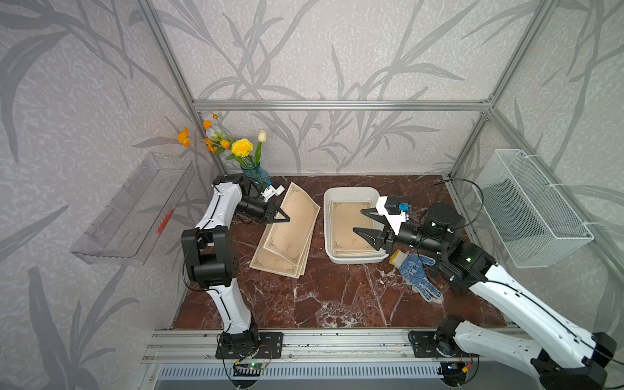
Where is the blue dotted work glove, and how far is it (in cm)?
(412, 267), 91.1 cm
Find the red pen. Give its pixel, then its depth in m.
(167, 217), 0.684 m
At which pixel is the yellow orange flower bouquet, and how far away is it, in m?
(217, 137), 1.014 m
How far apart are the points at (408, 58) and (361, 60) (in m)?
0.168
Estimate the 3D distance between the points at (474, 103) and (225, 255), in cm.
105.0
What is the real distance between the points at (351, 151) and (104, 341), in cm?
106.5
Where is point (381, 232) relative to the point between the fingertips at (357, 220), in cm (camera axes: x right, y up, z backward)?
4.7, -2.1, 6.9
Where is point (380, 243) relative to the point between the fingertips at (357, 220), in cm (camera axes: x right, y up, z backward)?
4.5, -4.6, 6.0
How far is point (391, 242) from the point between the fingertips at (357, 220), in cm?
11.2
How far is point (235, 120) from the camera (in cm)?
103.4
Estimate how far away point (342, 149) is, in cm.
116.1
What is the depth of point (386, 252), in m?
0.564
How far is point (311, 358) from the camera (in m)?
0.738
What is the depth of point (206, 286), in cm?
54.0
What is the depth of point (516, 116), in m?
0.865
